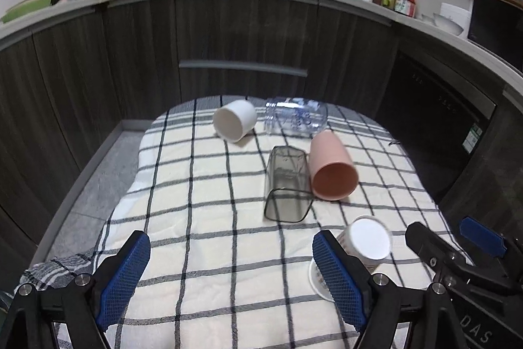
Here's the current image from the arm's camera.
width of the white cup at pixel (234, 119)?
8.4 centimetres.
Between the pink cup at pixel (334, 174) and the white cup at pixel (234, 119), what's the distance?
19.3 centimetres.
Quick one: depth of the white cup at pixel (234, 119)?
39.4 centimetres.
